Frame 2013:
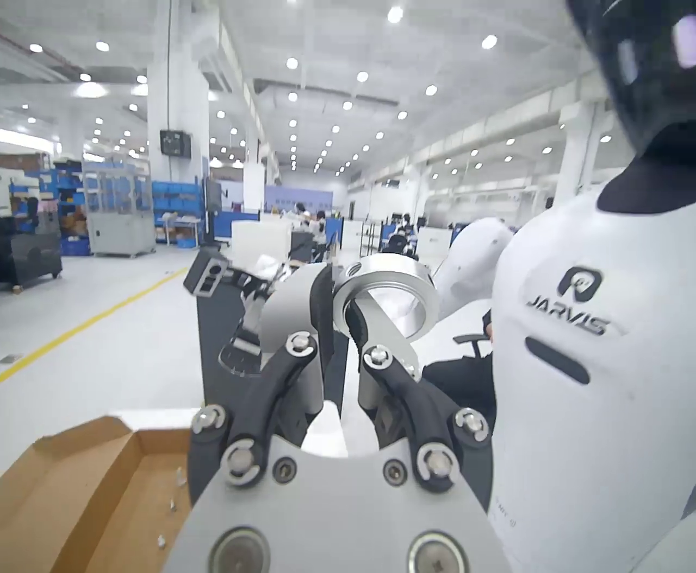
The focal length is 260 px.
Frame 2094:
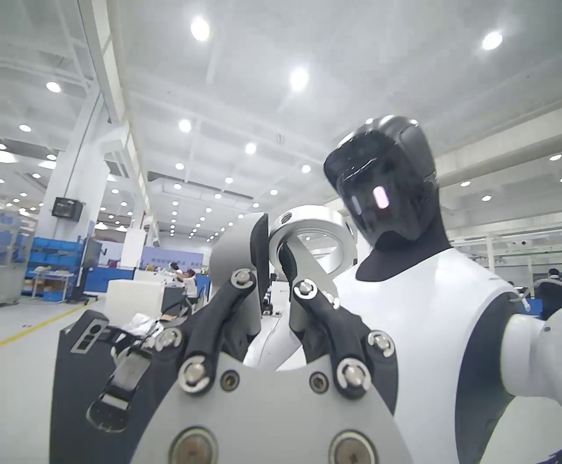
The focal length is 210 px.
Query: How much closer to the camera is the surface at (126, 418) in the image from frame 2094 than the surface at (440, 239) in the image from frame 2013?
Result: 6.71 m.
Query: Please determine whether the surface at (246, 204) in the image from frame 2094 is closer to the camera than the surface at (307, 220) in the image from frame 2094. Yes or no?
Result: No.
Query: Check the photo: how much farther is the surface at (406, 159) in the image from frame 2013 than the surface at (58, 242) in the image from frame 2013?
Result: Roughly 4.11 m.
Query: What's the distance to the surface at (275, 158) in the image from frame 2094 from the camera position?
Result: Roughly 6.08 m.
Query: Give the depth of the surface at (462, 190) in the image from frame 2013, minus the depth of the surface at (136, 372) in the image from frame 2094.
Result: 7.11 m.
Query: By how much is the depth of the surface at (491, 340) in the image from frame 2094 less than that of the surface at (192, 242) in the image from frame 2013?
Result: 6.45 m.
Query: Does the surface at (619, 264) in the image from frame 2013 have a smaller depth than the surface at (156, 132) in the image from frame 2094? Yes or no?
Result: Yes.
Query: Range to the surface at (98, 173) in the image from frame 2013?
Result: Roughly 4.73 m.
